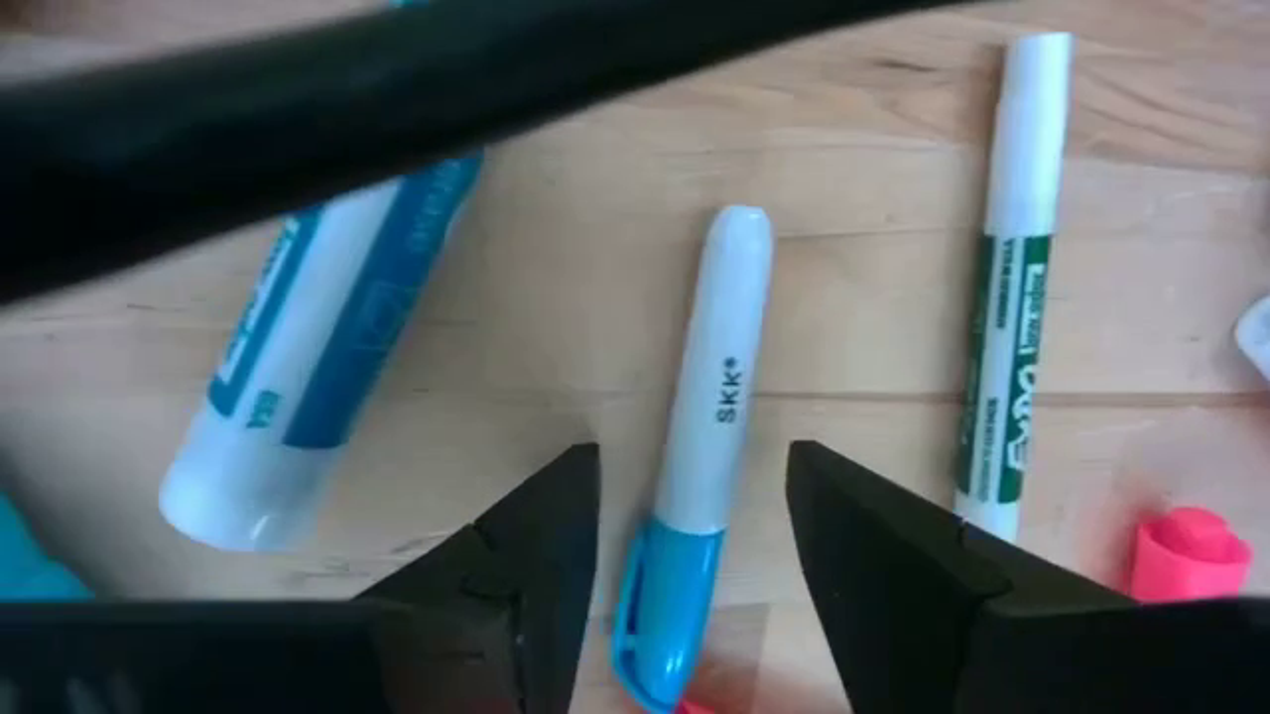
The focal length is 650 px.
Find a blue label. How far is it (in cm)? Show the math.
Location: (370, 334)
Opposite edges: (309, 446), (448, 161)
Apparent size = √((448 − 309)² + (446 − 161)²) = 317 px
Actual size ≈ 3.6 cm
Distance = focal length × actual size ÷ apparent size = 650 × 3.6 ÷ 317 = 7.4 cm
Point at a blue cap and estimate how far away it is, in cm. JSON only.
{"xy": [677, 597], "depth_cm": 9.0}
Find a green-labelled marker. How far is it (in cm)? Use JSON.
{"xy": [1013, 278], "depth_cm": 9.0}
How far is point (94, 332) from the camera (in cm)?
7.3
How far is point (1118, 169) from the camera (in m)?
0.091
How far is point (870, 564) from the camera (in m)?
0.077
